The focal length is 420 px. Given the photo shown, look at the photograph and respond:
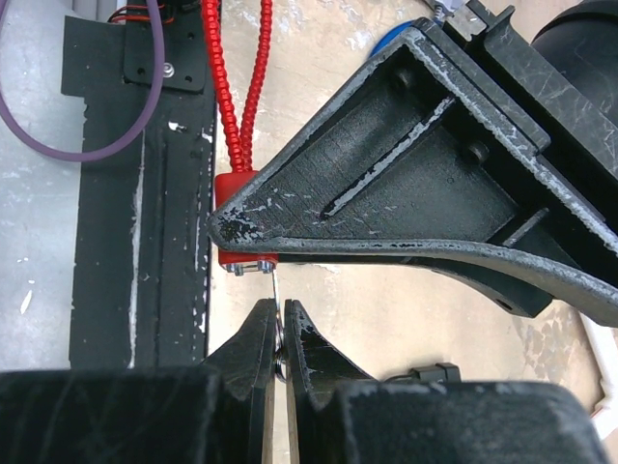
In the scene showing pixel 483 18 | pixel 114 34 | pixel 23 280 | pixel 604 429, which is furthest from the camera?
pixel 604 429

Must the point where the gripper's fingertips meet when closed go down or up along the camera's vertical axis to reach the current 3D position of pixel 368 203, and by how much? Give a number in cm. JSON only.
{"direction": "up", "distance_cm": 3.7}

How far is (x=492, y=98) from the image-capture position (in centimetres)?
11.6

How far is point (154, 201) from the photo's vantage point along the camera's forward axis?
359mm

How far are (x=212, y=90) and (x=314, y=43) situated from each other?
0.394ft

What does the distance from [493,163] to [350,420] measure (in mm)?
110

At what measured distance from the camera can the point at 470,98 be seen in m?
0.12

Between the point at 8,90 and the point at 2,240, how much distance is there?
11.9cm

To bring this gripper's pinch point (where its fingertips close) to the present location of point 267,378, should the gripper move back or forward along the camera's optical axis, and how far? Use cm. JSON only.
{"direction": "back", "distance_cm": 7.2}

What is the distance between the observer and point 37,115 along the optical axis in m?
0.33

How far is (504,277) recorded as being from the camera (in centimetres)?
15.6

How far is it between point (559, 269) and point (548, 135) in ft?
0.12

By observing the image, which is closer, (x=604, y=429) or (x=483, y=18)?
(x=483, y=18)

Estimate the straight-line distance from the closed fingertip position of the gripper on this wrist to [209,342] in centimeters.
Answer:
25.3

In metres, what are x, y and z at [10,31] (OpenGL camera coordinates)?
(-0.238, 0.160, -0.320)

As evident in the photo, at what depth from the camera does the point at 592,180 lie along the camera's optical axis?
118 mm

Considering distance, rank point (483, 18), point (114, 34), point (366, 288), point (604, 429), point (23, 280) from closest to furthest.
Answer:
point (483, 18)
point (23, 280)
point (114, 34)
point (366, 288)
point (604, 429)

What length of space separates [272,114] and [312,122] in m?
0.30

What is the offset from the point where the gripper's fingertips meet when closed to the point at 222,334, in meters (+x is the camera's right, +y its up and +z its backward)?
(-0.070, -0.066, -0.233)

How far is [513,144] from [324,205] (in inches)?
2.13

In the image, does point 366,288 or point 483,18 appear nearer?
point 483,18

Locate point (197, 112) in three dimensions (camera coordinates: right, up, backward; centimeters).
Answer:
(-10.2, 10.9, -37.8)

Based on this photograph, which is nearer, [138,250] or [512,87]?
[512,87]

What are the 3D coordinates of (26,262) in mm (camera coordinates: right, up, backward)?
(-223, -24, -317)

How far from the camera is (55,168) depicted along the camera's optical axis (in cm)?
32.9

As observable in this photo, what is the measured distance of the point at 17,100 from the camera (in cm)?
32.0

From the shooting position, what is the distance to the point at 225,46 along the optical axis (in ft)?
1.29
